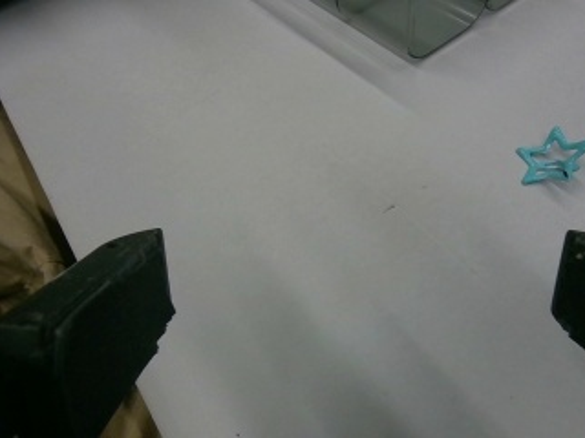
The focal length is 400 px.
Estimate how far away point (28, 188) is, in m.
0.228
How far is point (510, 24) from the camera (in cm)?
22.6
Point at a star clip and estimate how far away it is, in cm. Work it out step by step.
Location: (554, 168)
Edge pixels: (553, 128), (559, 179)
Span in the image = √((559 − 553)² + (179 − 128)²) = 51 px
True span ≈ 2.2 cm
Distance = focal length × true span ÷ span in the image = 400 × 2.2 ÷ 51 = 17.3 cm
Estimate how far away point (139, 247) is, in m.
0.078
